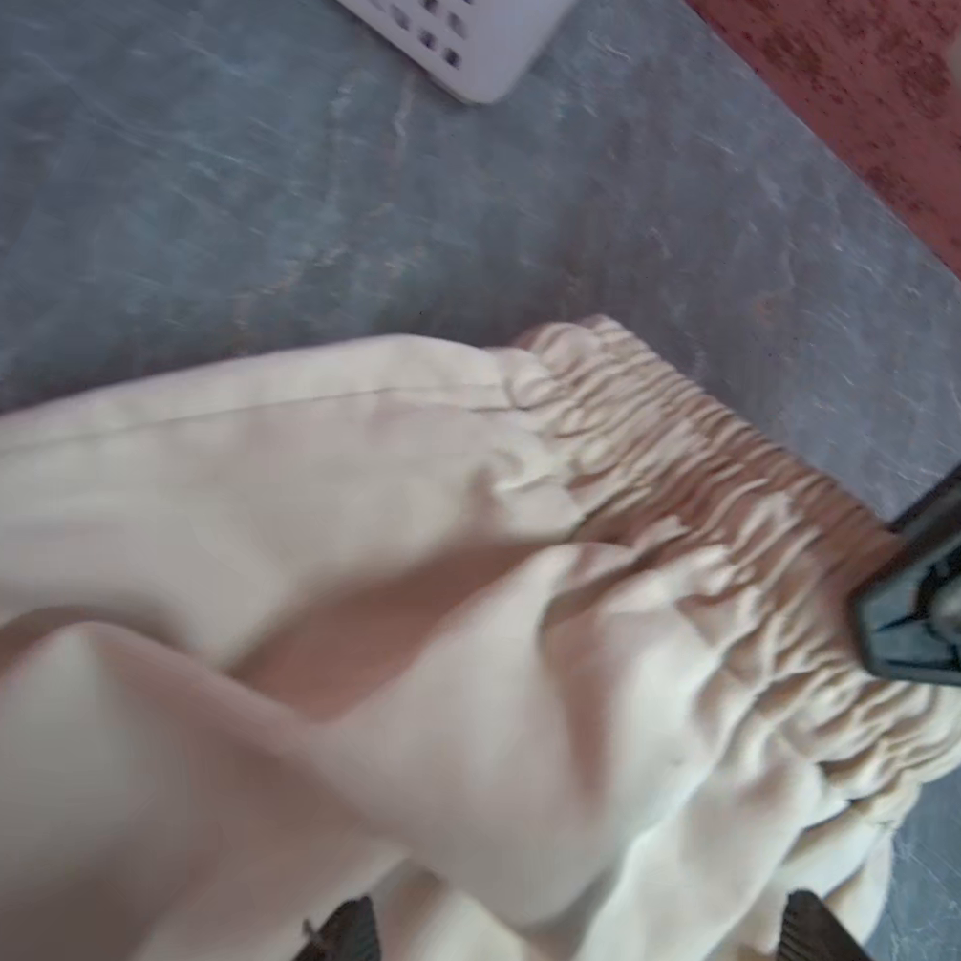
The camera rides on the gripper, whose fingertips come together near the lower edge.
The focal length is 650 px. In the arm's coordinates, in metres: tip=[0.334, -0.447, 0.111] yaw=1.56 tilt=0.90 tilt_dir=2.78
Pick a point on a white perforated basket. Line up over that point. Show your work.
White perforated basket: pixel (473, 39)
Going straight down, the gripper lands at: (518, 916)
Gap right in the picture: about -0.014 m
Gap up in the picture: about 0.258 m
Picture right, in the arm's axes = (cos(yaw), sin(yaw)) = (cos(1.56), sin(1.56)) = (0.011, 1.000)
Picture up, in the arm's axes = (-sin(yaw), cos(yaw)) = (-1.000, 0.011)
Move = gap right * picture right + gap up * picture up = -0.014 * (0.011, 1.000) + 0.258 * (-1.000, 0.011) = (-0.258, -0.011) m
New position = tip + move = (0.334, -0.447) + (-0.258, -0.011) = (0.076, -0.458) m
Length of the move = sqrt((-0.258)^2 + (-0.011)^2) = 0.258 m
Lined up to begin with (within 0.02 m)? 0.258 >= 0.02, so no
